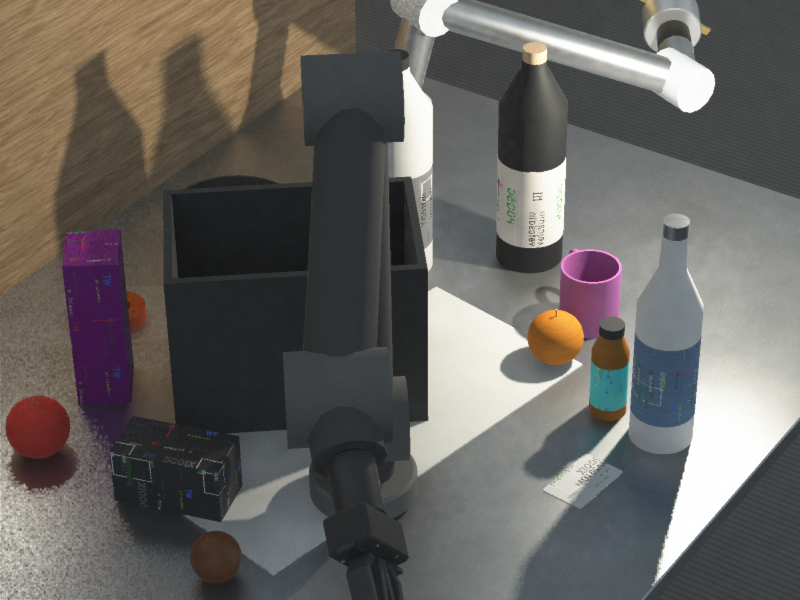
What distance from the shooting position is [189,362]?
2.554 m

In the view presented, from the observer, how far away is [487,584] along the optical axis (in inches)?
94.52

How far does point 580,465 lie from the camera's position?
100.99 inches

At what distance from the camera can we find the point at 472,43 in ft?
17.072

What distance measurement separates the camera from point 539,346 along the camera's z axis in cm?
269.1

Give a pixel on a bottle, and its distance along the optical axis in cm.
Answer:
[667,349], 249.5 cm

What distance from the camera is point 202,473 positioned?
2.451 metres

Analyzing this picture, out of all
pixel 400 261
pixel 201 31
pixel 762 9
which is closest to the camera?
pixel 400 261

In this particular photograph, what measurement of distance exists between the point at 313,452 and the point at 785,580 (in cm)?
174.7

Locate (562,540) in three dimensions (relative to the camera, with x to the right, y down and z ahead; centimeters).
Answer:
(18.1, 26.8, 245.9)

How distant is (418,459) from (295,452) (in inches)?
5.71

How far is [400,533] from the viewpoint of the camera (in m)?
2.079

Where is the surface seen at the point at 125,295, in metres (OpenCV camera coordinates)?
(-0.330, -0.005, 2.650)

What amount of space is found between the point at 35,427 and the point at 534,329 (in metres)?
0.616

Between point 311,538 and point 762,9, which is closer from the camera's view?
point 311,538

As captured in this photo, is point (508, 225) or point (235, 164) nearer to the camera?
point (508, 225)

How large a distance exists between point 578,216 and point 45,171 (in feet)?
2.363

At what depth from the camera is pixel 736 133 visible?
4.852 m
